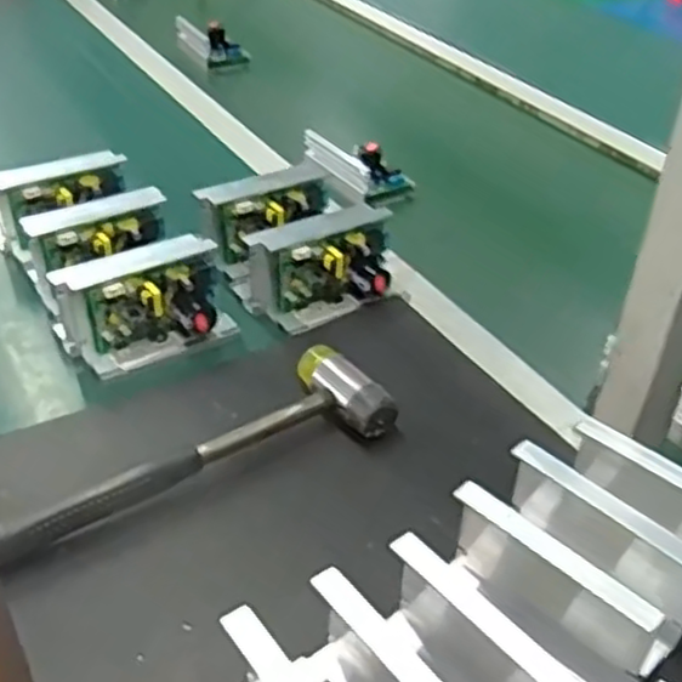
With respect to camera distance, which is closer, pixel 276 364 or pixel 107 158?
pixel 276 364

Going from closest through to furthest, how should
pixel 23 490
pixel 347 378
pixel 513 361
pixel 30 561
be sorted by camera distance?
1. pixel 30 561
2. pixel 23 490
3. pixel 347 378
4. pixel 513 361

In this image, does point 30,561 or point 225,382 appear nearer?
point 30,561

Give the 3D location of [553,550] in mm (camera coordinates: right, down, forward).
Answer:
(119, 117, 462)

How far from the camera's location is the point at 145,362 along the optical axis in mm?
704

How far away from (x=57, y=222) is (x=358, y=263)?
273 mm

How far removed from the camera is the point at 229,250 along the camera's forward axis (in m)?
0.815

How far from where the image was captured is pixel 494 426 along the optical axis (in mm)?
639

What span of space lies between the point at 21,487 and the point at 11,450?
0.115 feet

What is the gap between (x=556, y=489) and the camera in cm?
57.4

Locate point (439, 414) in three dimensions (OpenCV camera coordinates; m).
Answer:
(0.077, 0.058, 0.651)

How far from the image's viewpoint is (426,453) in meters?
0.620

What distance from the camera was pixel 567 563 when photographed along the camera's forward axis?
0.456 meters

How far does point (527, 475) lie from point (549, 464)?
0.073 meters

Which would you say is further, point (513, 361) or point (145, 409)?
point (513, 361)

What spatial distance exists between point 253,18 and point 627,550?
6.424ft

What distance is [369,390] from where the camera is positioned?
2.046ft

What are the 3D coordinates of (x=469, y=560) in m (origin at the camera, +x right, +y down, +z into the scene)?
(0.083, 0.142, 0.534)

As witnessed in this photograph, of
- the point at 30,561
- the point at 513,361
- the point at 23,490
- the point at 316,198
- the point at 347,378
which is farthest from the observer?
the point at 316,198

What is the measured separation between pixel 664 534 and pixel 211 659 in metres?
0.270

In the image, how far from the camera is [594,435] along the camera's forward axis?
0.550 metres

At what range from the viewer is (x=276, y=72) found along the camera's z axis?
223.6 cm

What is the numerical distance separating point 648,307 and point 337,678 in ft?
0.965
